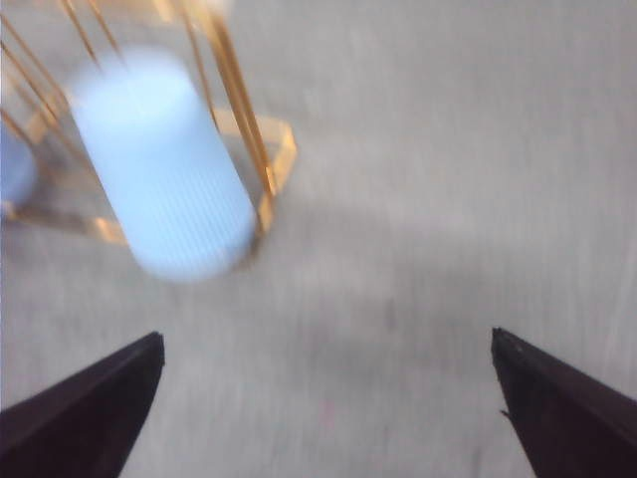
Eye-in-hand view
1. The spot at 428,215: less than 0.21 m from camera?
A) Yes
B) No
B) No
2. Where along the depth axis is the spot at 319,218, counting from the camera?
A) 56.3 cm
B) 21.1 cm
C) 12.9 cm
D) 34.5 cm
D) 34.5 cm
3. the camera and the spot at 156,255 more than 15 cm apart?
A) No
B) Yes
B) Yes
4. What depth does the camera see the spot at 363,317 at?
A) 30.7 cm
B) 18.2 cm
A) 30.7 cm
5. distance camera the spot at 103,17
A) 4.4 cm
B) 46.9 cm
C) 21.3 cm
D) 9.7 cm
B) 46.9 cm
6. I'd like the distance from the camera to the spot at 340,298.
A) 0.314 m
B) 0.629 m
A) 0.314 m
